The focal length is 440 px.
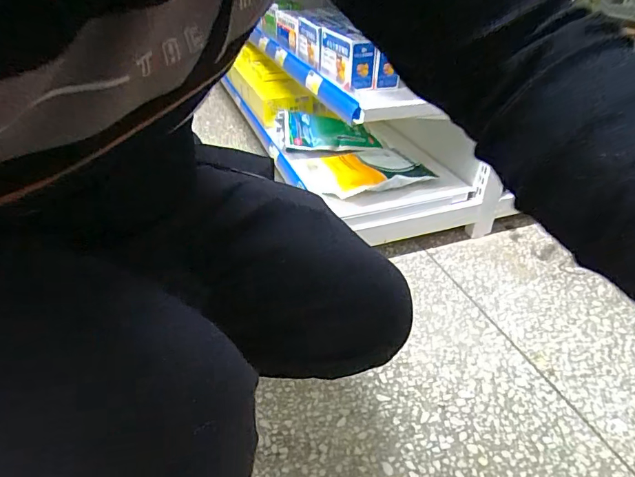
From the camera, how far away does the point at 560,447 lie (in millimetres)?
590

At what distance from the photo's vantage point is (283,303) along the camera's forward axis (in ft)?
1.426

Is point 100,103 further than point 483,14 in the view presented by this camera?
No

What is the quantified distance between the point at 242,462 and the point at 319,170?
0.740 metres

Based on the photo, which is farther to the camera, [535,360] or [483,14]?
[535,360]

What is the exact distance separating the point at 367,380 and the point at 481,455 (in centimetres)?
18.1

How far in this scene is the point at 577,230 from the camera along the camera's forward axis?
21.9 centimetres

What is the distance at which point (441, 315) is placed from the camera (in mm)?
791

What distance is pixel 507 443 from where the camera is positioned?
590 mm

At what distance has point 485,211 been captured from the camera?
3.115 feet

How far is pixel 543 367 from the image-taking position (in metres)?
0.694

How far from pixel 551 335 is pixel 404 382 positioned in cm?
28.1

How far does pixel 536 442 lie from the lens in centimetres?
59.3

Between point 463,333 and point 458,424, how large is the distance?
17.8 cm

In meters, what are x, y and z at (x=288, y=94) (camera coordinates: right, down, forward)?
(-0.076, -0.377, 1.147)

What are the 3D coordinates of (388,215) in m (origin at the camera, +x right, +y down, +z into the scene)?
(0.146, -0.047, 0.902)

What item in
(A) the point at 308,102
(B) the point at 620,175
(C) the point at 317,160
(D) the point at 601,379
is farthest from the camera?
(A) the point at 308,102

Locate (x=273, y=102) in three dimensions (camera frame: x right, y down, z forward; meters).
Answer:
(-0.113, -0.350, 1.131)

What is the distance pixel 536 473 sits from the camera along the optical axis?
56.2cm

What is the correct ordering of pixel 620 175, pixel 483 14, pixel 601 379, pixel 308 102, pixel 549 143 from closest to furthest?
pixel 620 175, pixel 549 143, pixel 483 14, pixel 601 379, pixel 308 102

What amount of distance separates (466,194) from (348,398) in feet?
1.607

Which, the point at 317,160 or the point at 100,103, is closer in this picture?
the point at 100,103

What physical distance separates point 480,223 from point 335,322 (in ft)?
2.031
